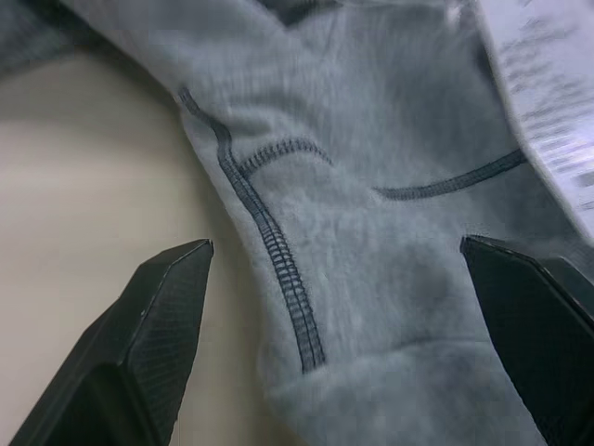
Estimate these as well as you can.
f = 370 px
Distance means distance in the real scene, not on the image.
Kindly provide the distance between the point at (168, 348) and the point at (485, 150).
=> 0.137 meters
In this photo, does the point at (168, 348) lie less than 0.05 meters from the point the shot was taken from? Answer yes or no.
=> no
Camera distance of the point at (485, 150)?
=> 0.146 meters
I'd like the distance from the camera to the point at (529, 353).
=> 0.074 meters
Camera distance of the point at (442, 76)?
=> 0.155 meters
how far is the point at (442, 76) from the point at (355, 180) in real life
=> 0.071 meters
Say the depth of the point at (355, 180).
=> 0.125 meters
